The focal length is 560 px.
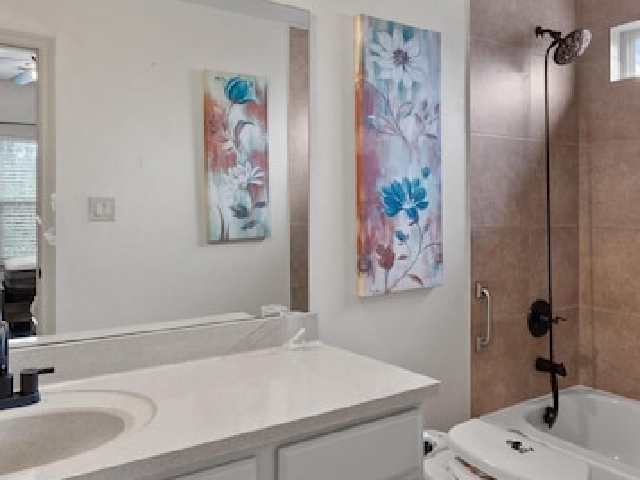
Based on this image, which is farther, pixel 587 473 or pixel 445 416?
pixel 445 416

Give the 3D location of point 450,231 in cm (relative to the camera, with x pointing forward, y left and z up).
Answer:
(224, -52, 4)

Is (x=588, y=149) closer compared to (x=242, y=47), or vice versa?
(x=242, y=47)

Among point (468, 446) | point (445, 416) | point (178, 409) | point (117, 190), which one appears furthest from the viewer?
point (445, 416)

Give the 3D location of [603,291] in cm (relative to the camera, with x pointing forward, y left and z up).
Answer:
(271, -135, -24)

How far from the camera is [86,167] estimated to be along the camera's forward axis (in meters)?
1.43

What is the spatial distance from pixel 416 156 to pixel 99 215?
3.74 ft

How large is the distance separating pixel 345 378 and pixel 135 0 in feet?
3.73

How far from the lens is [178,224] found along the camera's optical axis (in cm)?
159

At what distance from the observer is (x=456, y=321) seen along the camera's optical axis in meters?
2.28

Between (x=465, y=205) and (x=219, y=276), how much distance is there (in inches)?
43.8

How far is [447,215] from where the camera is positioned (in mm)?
2218

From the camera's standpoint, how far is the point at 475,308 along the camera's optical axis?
7.70ft

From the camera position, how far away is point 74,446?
121 centimetres

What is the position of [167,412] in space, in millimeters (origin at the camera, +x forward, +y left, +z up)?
(1175, 312, -351)

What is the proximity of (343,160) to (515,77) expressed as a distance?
1.05m

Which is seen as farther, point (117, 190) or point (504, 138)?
point (504, 138)

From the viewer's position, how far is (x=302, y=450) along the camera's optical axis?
3.79ft

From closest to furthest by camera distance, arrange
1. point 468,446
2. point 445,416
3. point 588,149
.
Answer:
point 468,446, point 445,416, point 588,149

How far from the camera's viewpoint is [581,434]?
2642mm

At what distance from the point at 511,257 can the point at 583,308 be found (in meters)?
0.62

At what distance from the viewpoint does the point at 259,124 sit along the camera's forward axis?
171cm

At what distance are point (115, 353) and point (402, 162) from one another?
45.4 inches
